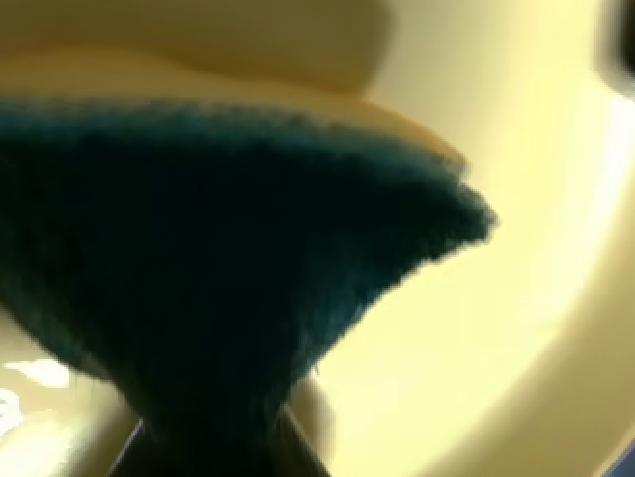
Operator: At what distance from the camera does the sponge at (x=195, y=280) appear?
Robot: 3 inches
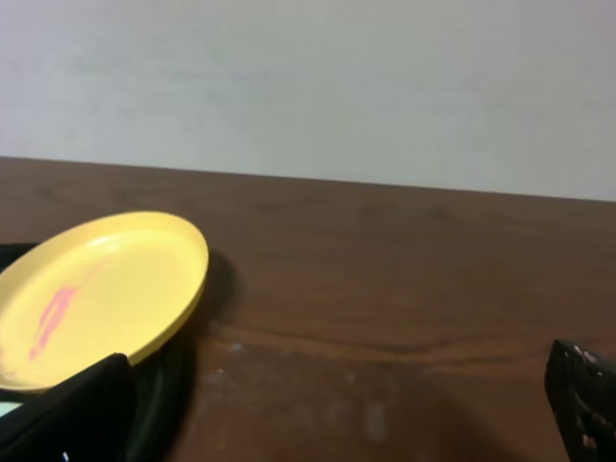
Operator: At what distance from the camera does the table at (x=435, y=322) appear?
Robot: 14 inches
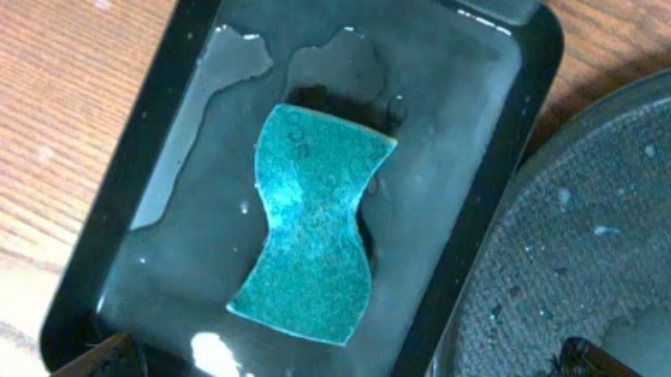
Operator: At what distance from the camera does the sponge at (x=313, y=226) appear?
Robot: 12 inches
